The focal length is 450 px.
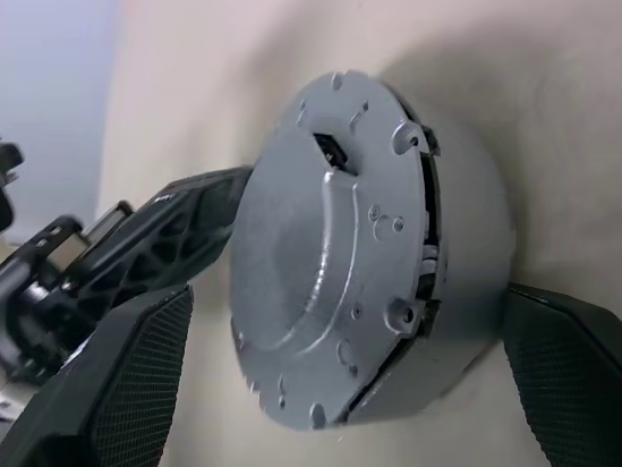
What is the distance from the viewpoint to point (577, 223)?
0.298 ft

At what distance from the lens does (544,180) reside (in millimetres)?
97

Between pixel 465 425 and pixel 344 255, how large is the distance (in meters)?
0.049

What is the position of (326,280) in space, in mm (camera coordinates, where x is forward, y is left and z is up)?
(95, -3, -10)

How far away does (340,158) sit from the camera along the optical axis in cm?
10.1

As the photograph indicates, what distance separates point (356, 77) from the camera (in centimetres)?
10.0

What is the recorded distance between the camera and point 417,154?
80mm

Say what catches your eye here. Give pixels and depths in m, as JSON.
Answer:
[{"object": "housing", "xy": [466, 261], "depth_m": 0.083}]

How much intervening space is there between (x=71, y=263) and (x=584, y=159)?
0.147m

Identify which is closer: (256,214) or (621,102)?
(621,102)

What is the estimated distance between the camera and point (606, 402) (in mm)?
66

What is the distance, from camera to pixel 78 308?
0.477ft

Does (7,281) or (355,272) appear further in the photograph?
(7,281)

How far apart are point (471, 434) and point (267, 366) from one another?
4.9 centimetres

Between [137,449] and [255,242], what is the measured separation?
6.5cm

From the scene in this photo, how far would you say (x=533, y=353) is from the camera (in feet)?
0.264

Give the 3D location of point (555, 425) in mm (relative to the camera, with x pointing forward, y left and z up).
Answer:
(77, -42, -33)
